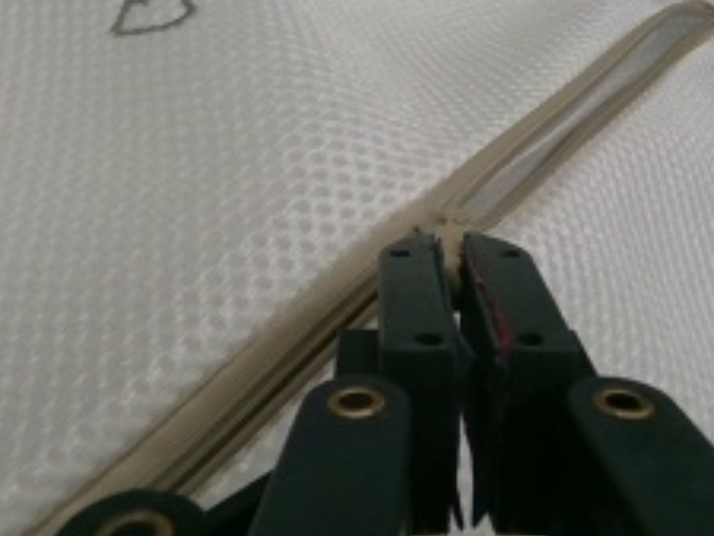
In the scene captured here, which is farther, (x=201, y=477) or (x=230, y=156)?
(x=230, y=156)

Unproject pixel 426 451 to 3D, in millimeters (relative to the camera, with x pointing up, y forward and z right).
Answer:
(-21, 80, 8)

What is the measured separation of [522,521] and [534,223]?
0.340 ft

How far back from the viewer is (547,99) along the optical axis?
7.67 inches

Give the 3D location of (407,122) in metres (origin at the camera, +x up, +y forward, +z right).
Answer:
(0.038, 0.177, 0.013)

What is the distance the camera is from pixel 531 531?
81 mm

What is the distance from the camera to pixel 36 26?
0.564 feet

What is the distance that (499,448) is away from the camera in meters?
0.08

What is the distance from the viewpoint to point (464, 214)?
166 mm

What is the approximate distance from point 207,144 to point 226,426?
71mm

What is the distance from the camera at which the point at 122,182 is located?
15.3 centimetres

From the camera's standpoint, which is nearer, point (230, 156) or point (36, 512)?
point (36, 512)

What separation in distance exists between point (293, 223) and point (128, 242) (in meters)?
0.03

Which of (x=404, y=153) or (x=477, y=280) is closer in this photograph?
(x=477, y=280)

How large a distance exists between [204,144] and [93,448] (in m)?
0.08

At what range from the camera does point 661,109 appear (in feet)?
0.69

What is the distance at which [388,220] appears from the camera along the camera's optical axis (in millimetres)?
153

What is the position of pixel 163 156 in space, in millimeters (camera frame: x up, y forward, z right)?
(25, 157, -44)

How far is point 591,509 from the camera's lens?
67 mm

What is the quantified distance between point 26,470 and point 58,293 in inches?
1.56

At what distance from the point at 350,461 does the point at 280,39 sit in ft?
0.44
